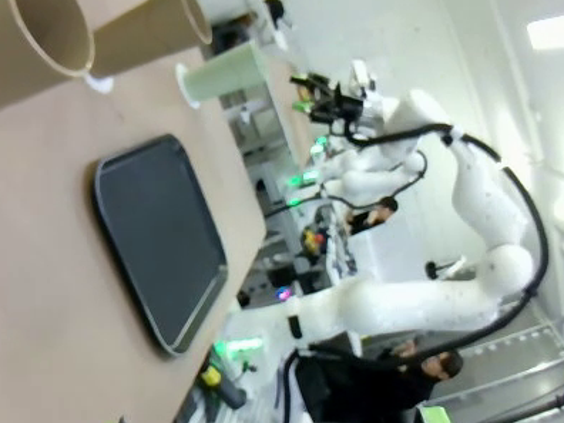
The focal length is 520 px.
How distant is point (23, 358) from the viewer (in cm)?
37.4

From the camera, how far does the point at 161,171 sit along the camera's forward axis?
2.528ft

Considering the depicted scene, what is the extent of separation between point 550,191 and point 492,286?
10.264ft

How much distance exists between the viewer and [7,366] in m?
0.353

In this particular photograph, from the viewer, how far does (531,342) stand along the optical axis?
165.02 inches

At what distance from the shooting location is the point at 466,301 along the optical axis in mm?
1088

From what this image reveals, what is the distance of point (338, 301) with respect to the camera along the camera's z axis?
1153 mm

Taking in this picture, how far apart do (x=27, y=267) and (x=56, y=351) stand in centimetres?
7.9

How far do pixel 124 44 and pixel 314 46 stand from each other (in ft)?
15.748

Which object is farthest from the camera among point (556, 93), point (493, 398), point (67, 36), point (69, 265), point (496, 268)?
point (493, 398)

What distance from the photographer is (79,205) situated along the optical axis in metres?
0.527

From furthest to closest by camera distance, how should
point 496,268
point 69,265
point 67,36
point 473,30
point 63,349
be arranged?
point 473,30, point 496,268, point 69,265, point 63,349, point 67,36

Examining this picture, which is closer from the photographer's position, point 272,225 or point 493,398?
point 272,225

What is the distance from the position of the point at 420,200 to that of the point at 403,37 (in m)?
1.659

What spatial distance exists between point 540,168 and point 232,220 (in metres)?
3.517

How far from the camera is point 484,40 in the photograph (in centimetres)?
425.8

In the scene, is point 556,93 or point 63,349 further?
point 556,93

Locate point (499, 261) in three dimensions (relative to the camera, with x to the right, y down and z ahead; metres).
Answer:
(0.481, 0.103, 1.080)

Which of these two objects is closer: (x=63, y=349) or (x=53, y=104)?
(x=63, y=349)

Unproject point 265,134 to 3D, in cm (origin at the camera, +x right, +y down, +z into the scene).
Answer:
(-9.3, -45.7, 306.6)

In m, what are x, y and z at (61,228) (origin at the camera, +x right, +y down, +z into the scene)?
(-0.218, 0.015, 0.486)

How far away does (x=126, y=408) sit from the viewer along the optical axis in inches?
19.38

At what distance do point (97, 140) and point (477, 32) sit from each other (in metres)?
4.482
